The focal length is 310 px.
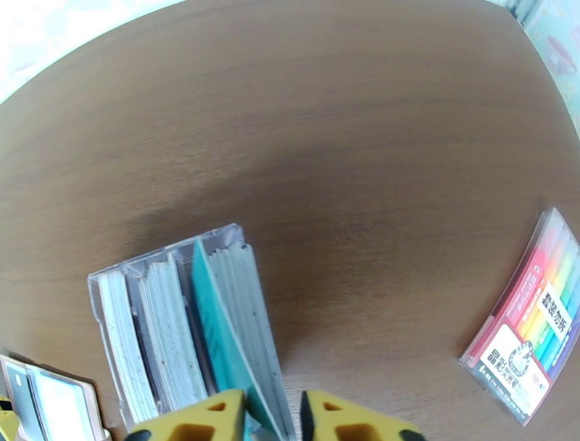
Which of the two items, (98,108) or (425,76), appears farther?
(98,108)

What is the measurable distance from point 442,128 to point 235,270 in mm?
176

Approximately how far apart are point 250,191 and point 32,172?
0.24 m

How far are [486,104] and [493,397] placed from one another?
22.8 centimetres

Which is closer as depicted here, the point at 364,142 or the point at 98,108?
the point at 364,142

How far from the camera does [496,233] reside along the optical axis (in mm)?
174

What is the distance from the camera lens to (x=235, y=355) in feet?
0.32

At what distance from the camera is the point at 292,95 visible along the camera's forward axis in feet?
0.65

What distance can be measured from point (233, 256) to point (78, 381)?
0.20 m

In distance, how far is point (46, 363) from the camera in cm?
19.3

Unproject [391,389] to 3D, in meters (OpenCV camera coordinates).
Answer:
(0.068, 0.095, 0.170)

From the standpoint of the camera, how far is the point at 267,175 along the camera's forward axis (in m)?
0.19

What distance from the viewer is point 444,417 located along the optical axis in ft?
0.54

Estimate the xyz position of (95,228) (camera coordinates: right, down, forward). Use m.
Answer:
(-0.146, -0.010, 0.200)

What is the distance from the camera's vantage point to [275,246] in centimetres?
18.6

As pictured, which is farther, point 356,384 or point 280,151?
point 280,151

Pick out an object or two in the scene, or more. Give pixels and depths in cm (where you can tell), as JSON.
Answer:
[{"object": "clear case", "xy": [146, 258]}, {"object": "teal card", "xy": [221, 326], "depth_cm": 10.4}]

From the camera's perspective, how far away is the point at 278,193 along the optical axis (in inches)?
7.49
